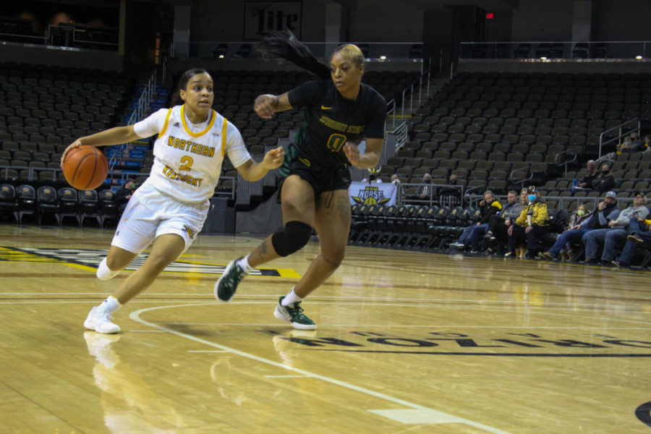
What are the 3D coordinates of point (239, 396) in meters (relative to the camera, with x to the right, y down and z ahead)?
(-0.30, 0.63, 2.81)

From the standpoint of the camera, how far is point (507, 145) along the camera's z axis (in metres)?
21.3

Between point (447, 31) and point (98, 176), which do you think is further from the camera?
point (447, 31)

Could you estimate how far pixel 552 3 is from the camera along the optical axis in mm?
28828

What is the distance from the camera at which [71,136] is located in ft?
81.7

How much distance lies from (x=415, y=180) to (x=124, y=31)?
16.7m

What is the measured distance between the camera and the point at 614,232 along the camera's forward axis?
1358 centimetres

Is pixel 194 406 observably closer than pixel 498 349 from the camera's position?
Yes

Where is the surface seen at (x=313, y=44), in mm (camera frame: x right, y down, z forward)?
(-427, -6172, 28766)

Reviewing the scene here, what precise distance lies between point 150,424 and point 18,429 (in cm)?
37

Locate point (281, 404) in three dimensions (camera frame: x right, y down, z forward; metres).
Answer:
(-0.15, 0.63, 2.72)

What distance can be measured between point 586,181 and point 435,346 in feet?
45.4

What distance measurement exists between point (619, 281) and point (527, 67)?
59.9ft

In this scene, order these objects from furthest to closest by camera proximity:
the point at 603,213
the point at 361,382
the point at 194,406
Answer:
the point at 603,213 > the point at 361,382 > the point at 194,406

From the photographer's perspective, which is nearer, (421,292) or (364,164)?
(364,164)

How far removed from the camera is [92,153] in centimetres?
505

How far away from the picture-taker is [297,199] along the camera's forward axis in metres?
4.73

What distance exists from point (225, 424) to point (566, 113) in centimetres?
2180

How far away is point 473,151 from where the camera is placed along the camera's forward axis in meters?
21.5

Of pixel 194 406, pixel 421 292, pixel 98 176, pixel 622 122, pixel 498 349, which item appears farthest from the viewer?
pixel 622 122

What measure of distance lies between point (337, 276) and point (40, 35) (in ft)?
87.1

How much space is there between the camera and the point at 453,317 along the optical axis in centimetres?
562

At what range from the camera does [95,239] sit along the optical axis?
14.8 metres
